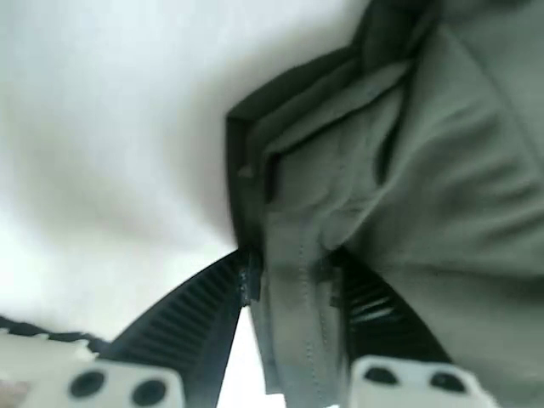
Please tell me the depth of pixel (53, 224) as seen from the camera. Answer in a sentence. The depth of pixel (53, 224) is 0.117 m.
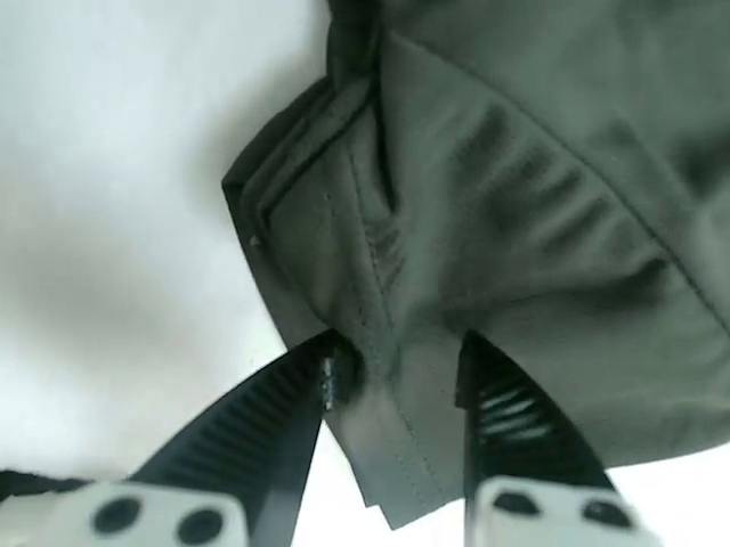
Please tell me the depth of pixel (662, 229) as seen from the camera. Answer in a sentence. The depth of pixel (662, 229) is 0.130 m.
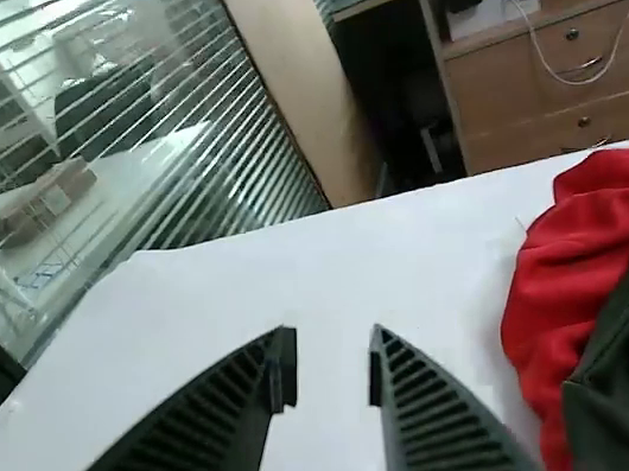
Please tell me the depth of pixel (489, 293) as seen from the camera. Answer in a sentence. The depth of pixel (489, 293) is 0.358 m.
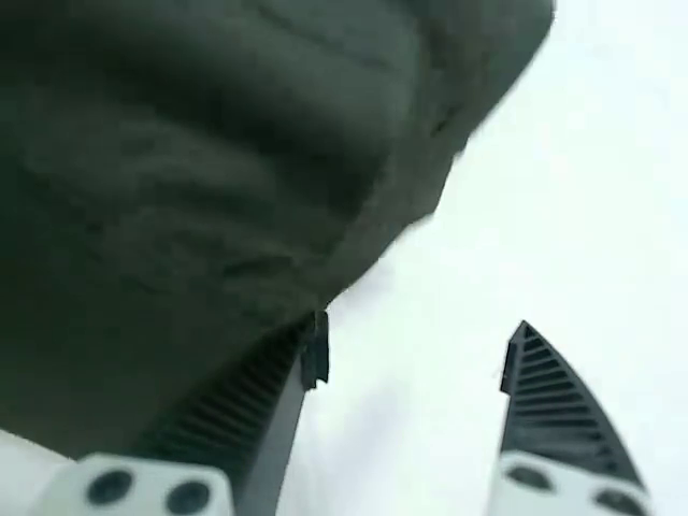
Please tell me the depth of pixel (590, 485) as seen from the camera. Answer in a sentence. The depth of pixel (590, 485) is 0.072 m.
